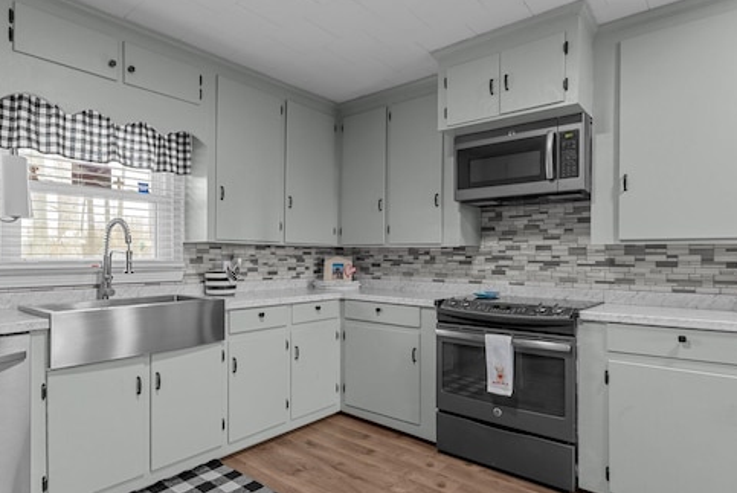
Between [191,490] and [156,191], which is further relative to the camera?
[156,191]

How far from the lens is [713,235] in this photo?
8.01 feet

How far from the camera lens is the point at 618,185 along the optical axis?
2.71m

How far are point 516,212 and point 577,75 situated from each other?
1.01m

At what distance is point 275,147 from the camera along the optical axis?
3.51m

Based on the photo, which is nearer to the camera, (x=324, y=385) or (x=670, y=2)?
(x=670, y=2)

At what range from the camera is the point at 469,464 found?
9.11ft

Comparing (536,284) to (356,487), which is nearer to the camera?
(356,487)

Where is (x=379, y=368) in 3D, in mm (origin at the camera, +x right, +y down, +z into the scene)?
(67, 831, 3291)

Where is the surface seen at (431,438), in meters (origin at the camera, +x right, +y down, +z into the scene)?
(0.38, 1.20, 3.02)

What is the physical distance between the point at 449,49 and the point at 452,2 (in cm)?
53

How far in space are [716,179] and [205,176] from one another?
279cm

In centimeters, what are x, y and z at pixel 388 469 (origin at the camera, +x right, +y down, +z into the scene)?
(11, 124, 268)

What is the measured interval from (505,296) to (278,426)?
1.70 meters

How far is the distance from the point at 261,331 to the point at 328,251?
59.0 inches

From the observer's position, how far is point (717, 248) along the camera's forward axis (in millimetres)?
2656

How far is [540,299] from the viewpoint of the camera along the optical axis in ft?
10.1

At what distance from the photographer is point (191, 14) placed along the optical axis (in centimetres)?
255

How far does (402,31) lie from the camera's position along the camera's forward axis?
2830 mm

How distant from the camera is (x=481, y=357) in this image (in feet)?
9.09

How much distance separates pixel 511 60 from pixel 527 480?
7.54 feet

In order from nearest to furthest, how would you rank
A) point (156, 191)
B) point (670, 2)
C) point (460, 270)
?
1. point (670, 2)
2. point (156, 191)
3. point (460, 270)

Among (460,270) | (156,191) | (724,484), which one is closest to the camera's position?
(724,484)
